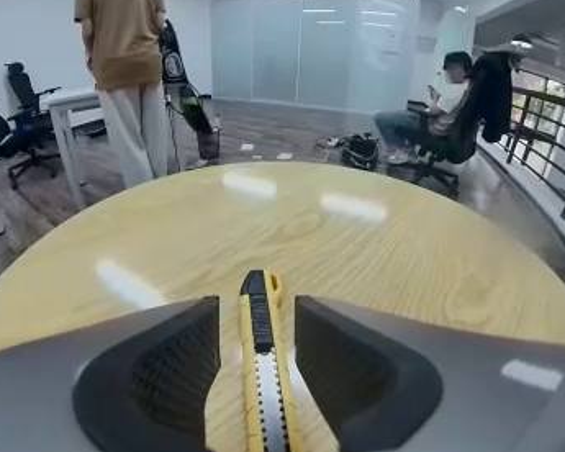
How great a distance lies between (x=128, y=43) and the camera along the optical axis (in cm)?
58.7

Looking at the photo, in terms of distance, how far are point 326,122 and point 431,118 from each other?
1274 mm

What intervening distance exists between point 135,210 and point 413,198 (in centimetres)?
38.8

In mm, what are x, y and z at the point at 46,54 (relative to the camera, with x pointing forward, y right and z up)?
(1112, -1892, 1304)

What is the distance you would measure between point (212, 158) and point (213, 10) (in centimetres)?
236.5

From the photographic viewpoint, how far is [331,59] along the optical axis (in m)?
2.280

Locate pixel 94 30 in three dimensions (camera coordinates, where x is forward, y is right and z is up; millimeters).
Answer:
(513, -636, 646)

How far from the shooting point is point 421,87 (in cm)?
221.8

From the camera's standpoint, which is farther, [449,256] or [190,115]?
[190,115]

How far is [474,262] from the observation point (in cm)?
24.1

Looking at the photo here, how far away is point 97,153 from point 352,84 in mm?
2575

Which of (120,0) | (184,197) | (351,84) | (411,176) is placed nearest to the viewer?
(184,197)

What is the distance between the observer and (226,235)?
26.4cm

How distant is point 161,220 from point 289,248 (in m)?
0.155

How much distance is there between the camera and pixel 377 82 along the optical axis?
7.530ft

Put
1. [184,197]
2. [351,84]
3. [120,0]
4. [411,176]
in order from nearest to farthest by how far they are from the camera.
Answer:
[184,197], [120,0], [411,176], [351,84]

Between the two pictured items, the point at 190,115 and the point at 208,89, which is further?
the point at 208,89

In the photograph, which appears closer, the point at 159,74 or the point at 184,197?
the point at 184,197

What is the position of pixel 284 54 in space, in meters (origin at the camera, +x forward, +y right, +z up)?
(2.370, 0.059, 1.949)

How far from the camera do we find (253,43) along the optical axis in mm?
2362

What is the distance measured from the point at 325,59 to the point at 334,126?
90.1 cm

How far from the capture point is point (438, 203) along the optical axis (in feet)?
1.097

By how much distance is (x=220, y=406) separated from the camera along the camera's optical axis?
140mm
